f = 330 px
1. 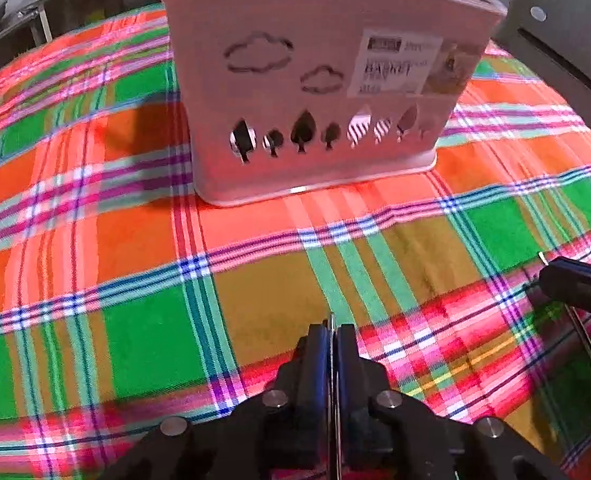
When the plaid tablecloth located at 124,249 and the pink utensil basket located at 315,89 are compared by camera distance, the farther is the plaid tablecloth.
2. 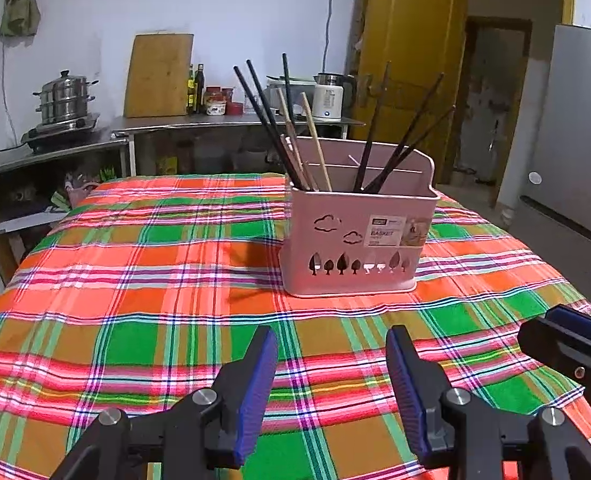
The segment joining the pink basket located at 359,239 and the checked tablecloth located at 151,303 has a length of 20.9 cm.
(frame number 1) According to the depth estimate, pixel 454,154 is 19.5 cm from the camera.
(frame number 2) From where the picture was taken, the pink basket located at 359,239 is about 30.8 cm away.
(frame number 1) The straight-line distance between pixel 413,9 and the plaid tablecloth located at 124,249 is 16.4 cm.
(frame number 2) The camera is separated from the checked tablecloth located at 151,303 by 28.8 cm.
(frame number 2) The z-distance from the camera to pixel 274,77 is 156.8 cm.
